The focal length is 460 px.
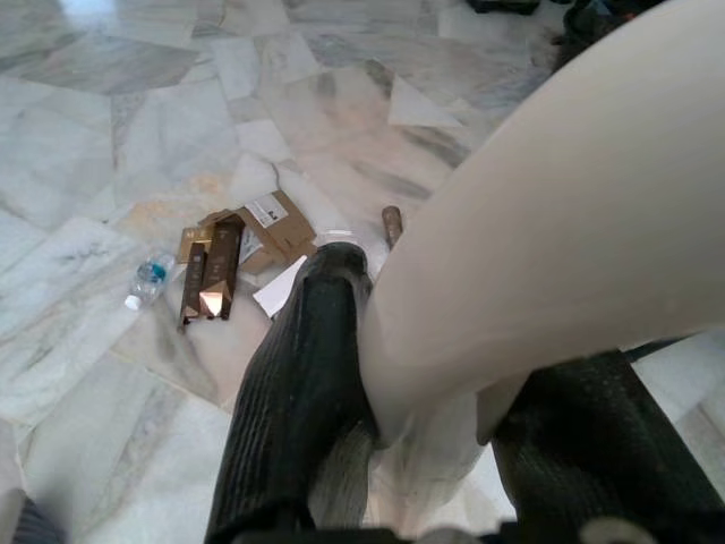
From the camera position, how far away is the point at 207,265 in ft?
2.99

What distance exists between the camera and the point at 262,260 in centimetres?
95.8

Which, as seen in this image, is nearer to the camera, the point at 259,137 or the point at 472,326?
the point at 472,326

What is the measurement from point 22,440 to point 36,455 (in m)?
0.04

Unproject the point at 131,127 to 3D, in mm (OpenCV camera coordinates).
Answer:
(-620, -373, 1226)

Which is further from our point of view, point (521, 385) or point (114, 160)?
point (114, 160)

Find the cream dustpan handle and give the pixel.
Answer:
[544,227]

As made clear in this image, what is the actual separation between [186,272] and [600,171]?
964 mm

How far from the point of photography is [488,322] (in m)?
0.07

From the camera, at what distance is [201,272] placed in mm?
911

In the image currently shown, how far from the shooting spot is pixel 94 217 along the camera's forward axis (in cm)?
103.2

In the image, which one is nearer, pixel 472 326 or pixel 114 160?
pixel 472 326

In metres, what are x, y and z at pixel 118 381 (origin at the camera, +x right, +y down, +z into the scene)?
(-0.434, 0.203, 0.810)

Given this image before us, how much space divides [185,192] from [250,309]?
0.38m

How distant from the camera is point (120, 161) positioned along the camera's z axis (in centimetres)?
114.5

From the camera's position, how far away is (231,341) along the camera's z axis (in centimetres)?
86.2

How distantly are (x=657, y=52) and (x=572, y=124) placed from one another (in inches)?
0.51

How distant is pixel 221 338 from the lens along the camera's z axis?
0.86 metres

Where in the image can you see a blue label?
[148, 278]
